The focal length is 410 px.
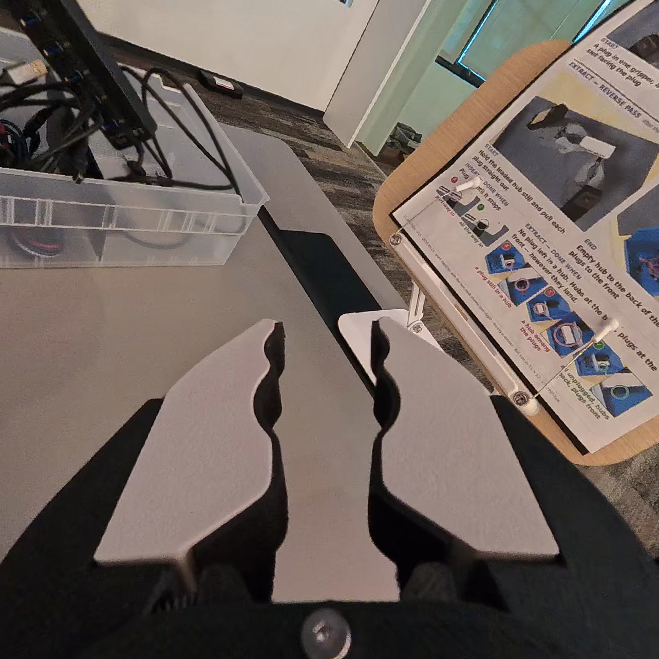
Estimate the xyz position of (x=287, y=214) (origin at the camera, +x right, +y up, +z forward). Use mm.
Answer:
(-62, 169, 633)

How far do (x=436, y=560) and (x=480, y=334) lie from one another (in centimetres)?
33.1

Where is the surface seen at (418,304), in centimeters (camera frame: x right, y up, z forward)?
(11.1, 2.8, 51.3)

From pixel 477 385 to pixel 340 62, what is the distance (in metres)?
3.754

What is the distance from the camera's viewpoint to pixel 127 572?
0.060 metres

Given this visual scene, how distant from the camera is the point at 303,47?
303.0 cm

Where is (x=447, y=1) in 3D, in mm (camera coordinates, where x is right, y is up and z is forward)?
(833, 2285, 3018)

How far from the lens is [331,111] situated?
3.469 meters

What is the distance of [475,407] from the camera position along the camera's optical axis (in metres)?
0.091

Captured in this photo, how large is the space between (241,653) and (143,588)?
1.9 cm

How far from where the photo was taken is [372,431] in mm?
424

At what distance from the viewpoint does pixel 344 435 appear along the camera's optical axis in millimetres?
403

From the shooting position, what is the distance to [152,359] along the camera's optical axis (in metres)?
0.355

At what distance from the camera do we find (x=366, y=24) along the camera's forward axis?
3135 millimetres

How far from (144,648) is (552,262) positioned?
0.386m

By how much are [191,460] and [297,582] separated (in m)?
0.264

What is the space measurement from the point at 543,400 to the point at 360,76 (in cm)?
348.3

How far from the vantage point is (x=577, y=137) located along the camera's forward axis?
14.16 inches
